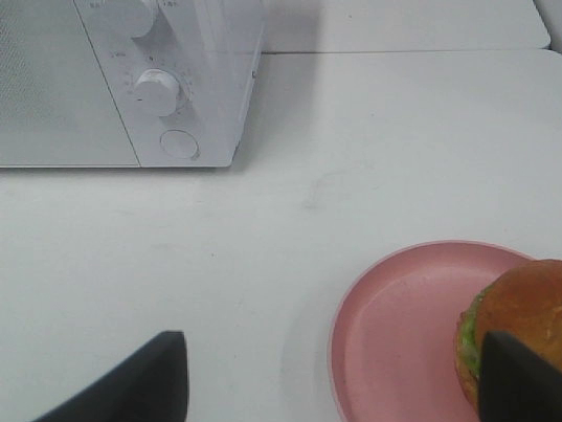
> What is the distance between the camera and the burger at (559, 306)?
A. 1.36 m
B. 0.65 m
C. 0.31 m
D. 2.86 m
C
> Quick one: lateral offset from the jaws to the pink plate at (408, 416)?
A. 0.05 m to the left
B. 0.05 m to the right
B
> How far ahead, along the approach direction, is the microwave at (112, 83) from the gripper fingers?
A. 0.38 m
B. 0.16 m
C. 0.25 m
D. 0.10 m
A
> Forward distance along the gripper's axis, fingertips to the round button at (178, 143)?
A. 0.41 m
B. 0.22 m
A
